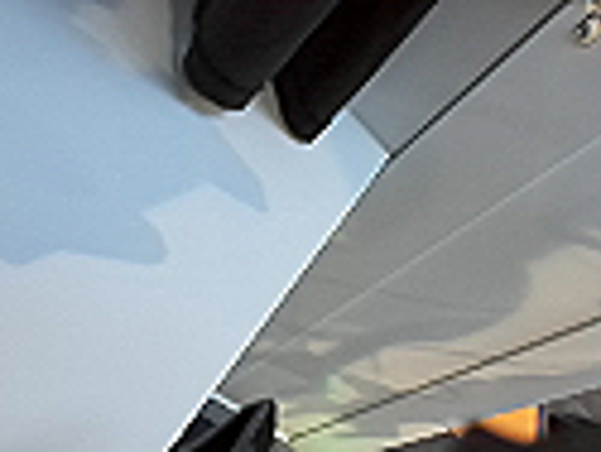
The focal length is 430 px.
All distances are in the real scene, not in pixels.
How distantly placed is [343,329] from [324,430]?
29.1 cm

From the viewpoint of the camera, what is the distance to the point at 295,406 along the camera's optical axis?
0.75 m

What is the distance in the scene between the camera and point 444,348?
0.54m

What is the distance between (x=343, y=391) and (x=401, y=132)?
0.45 m

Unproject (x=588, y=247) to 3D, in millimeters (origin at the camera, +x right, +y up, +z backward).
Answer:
(270, -20, -388)

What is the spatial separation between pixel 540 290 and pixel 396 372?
0.24 meters

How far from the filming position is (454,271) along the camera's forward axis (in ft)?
1.51

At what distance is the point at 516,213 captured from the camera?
393 mm

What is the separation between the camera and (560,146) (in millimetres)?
344

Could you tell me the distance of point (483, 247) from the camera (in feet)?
1.41

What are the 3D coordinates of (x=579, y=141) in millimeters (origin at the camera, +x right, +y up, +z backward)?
(224, 68, -336)

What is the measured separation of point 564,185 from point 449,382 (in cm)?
32.8

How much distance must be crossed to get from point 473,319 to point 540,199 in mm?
177

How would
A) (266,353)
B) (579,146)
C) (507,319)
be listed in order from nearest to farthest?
1. (579,146)
2. (507,319)
3. (266,353)

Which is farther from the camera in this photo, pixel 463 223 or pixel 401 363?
pixel 401 363

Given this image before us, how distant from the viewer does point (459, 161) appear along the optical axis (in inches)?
15.08

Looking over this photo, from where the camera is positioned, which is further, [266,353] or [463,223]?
[266,353]

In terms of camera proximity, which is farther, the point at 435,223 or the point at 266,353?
the point at 266,353

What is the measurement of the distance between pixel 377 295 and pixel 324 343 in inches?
5.36

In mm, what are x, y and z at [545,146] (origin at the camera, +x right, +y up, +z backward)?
(203, 66, -348)

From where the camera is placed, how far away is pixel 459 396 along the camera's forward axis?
1.919ft

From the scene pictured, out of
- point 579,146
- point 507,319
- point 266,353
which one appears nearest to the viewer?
point 579,146

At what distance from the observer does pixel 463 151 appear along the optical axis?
1.234ft
